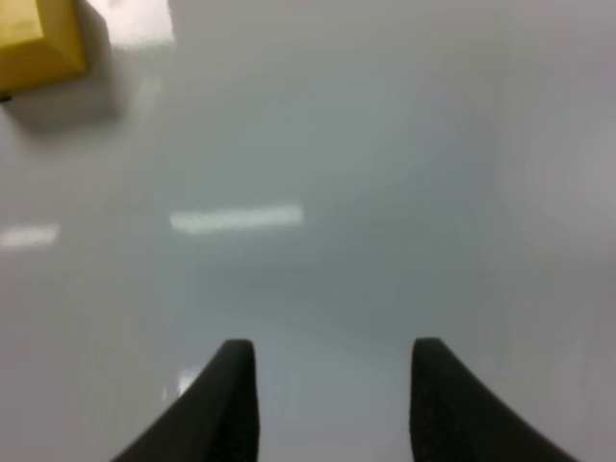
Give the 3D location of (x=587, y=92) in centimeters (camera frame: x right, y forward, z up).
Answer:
(12.3, 25.6, 6.2)

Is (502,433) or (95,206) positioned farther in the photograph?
(95,206)

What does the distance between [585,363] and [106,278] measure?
0.21 metres

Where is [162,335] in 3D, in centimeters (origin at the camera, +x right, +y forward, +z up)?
(-6.2, 25.3, -4.4)

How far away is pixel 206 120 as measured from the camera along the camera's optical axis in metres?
0.25

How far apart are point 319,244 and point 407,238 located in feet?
0.13

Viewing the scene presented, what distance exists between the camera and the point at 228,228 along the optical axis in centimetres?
25.3

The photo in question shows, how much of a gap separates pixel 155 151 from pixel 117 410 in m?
0.11

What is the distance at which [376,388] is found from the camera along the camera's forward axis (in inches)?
9.97

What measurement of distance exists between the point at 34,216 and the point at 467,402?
8.65 inches

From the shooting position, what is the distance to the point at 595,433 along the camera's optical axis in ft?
0.83

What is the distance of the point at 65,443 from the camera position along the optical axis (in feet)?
0.83

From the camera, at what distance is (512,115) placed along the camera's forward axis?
25.6cm

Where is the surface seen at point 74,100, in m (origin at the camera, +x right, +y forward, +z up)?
(-0.100, 0.253, 0.058)

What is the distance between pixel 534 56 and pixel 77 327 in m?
0.23

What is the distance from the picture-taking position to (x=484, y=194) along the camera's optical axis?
0.26 meters

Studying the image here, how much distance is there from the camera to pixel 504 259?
0.836 feet

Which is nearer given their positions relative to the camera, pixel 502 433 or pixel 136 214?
pixel 502 433

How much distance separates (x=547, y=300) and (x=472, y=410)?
18.7cm

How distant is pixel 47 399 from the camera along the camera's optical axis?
25.2 cm
